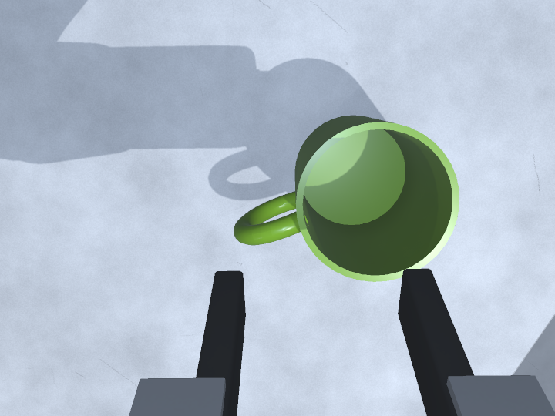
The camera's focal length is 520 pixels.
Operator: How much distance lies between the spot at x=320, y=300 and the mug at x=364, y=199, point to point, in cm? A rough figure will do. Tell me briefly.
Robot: The distance from the spot at x=320, y=300 to the mug at x=364, y=199 is 7 cm.
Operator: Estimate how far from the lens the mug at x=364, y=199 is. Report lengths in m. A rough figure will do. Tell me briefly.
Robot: The estimated depth of the mug at x=364, y=199 from the camera is 0.33 m.
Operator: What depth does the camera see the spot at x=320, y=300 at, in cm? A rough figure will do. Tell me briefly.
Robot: The distance from the camera to the spot at x=320, y=300 is 35 cm.
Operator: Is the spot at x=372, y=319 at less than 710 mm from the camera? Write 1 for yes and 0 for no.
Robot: 1
